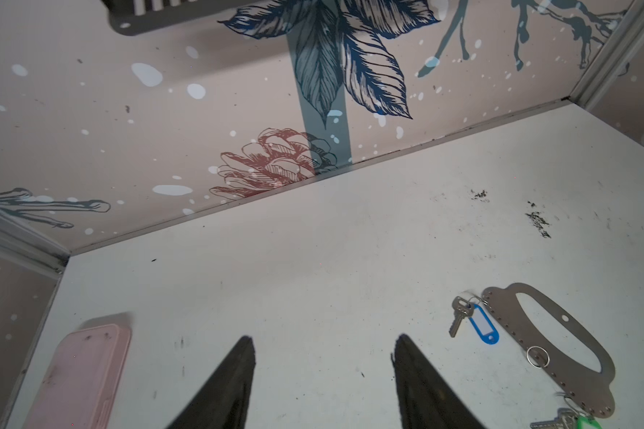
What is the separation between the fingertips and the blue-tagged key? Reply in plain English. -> Measured at the fingertips, my distance to the blue-tagged key is 13.1 in.
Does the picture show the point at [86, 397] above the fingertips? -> No.
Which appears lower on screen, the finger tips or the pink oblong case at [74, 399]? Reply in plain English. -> The pink oblong case at [74, 399] is lower in the image.
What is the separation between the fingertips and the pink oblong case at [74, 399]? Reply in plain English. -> Measured at the fingertips, my distance to the pink oblong case is 16.6 in.
